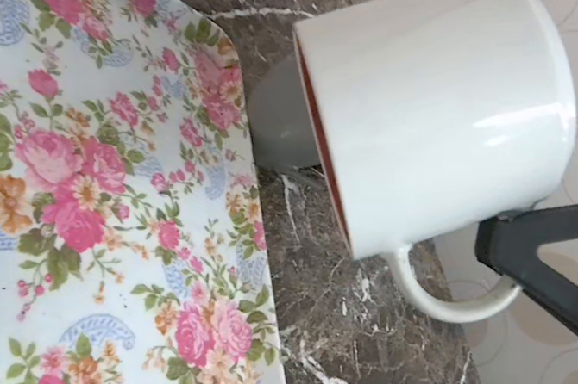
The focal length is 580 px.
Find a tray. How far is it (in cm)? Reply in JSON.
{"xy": [76, 346], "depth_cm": 26.0}
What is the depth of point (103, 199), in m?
0.300
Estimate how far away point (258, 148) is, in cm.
42.1
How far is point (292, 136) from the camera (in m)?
0.402
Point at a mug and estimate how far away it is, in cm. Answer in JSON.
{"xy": [438, 81], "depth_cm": 18.1}
